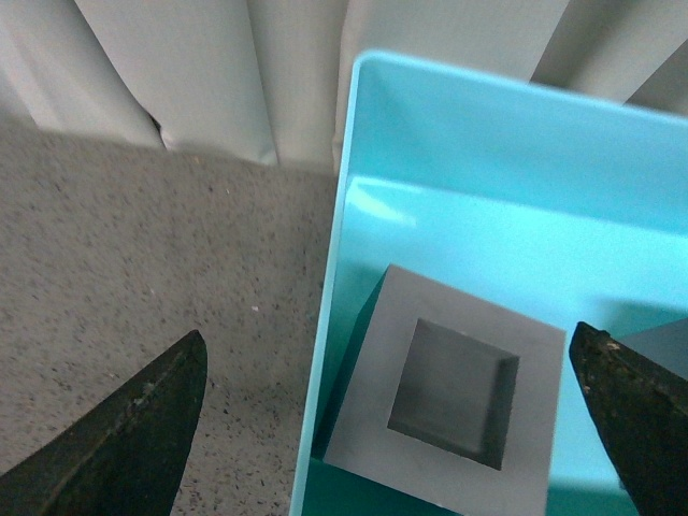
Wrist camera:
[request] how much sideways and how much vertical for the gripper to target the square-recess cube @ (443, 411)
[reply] 34 mm right; 83 mm down.
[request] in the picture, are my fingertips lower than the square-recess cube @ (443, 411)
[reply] No.
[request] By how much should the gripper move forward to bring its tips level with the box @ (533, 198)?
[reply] About 229 mm.
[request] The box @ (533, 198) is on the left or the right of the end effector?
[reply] Right.
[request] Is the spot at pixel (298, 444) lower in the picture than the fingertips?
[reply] Yes.
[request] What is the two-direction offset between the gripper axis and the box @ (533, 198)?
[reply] 136 mm right; 53 mm down.
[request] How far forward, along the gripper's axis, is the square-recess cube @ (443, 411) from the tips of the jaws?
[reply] About 51 mm.
